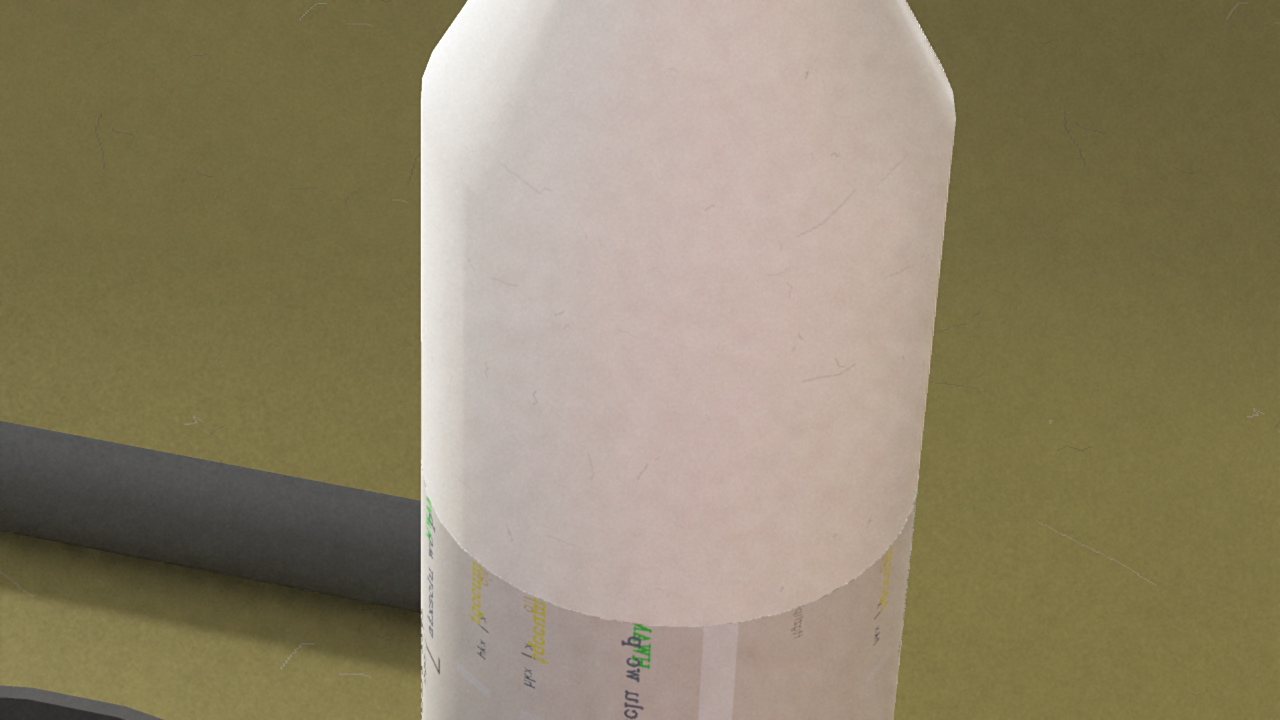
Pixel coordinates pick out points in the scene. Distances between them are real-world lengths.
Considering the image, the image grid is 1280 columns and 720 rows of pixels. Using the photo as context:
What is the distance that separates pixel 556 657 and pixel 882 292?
0.090 metres

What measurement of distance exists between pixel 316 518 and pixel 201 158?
17.5 cm

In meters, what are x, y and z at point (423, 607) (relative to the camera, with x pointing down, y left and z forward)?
(0.045, 0.039, 0.696)

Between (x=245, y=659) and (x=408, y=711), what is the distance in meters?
0.040

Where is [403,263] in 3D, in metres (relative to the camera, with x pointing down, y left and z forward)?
(-0.025, 0.060, 0.981)

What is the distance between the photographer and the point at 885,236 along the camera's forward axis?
0.613m

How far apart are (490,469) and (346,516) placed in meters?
0.228

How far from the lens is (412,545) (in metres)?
0.863

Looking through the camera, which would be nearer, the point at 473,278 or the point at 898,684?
the point at 473,278

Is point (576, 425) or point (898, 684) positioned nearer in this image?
point (576, 425)

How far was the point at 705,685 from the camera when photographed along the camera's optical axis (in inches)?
25.91

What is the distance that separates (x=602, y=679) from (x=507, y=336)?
0.070m

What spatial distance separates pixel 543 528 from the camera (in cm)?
64.3

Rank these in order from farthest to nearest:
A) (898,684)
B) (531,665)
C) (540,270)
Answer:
(898,684) → (531,665) → (540,270)

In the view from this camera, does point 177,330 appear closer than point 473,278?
No

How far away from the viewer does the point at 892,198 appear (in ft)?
2.007

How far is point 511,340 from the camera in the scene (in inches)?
24.53

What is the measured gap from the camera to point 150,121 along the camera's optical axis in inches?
40.36

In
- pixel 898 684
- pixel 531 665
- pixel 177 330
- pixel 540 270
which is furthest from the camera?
pixel 177 330

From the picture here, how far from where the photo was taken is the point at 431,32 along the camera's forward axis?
1.062 metres

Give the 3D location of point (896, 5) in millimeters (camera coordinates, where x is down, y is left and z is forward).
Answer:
(-57, -41, 619)

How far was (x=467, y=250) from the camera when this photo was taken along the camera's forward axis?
2.038ft

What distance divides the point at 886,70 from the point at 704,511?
0.260ft
